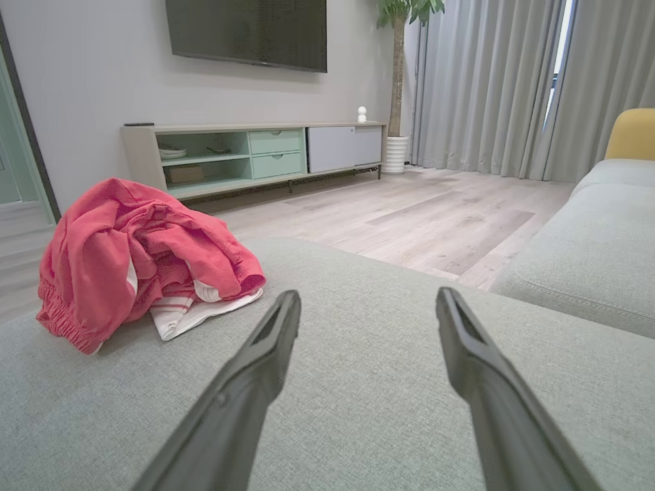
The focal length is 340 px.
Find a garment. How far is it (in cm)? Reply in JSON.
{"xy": [134, 246], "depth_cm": 32.1}
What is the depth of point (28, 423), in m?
0.25
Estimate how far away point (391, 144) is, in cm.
323.8
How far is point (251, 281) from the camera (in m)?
0.40
